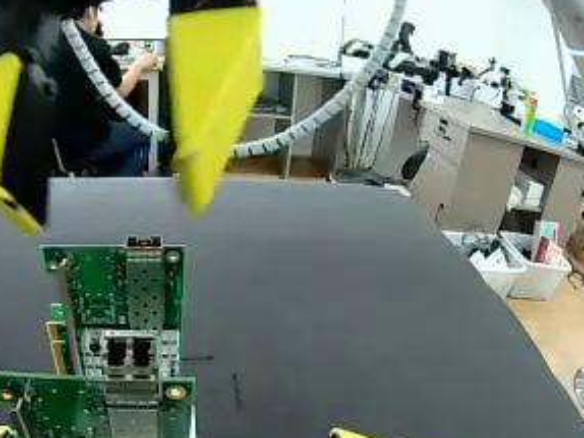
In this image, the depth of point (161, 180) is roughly 24.2 inches.
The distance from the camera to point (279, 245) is 19.6 inches.
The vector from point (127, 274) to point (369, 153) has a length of 97.2 inches.
